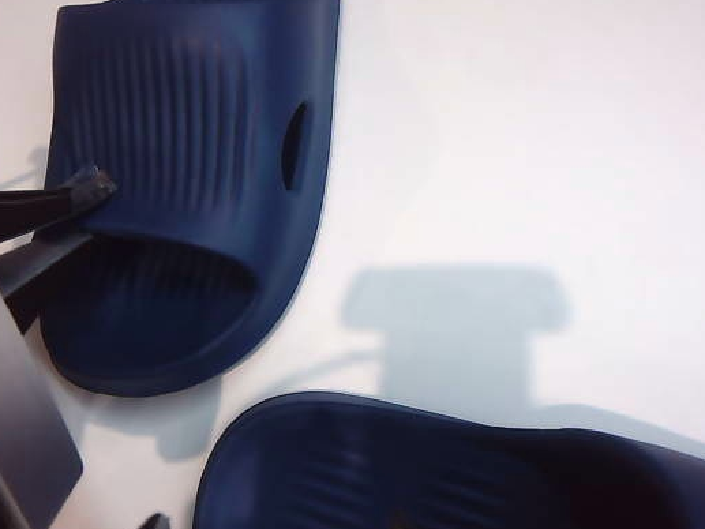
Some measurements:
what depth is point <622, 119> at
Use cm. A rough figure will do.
26
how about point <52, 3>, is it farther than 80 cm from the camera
No
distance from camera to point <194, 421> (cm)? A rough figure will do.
25
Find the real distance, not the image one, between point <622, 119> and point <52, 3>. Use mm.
302
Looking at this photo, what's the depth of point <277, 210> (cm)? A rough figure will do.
23
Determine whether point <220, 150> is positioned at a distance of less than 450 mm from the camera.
Yes
